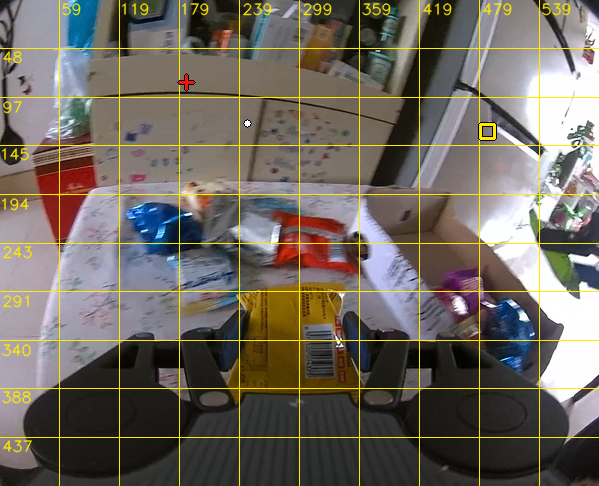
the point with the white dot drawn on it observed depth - 398 mm
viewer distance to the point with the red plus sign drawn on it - 318 mm
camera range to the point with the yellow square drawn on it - 443 mm
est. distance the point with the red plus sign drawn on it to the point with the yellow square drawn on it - 568 mm
